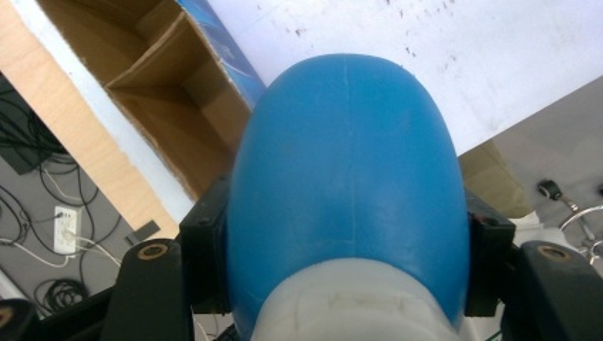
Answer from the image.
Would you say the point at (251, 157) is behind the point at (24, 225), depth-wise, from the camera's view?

no

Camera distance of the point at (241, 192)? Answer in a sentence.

From the viewpoint of this photo, the point at (241, 192) is 0.077 meters away.

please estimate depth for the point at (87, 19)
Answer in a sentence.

From the lens, the point at (87, 19) is about 0.308 meters away.

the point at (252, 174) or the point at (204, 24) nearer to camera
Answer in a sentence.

Comparing the point at (252, 174) with the point at (204, 24), the nearer to the camera is the point at (252, 174).

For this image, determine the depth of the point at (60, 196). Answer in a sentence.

The distance between the lens and the point at (60, 196) is 1.202 meters.

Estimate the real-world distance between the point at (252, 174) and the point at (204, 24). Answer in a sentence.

The point at (204, 24) lies at a distance from the point at (252, 174) of about 0.254 meters.

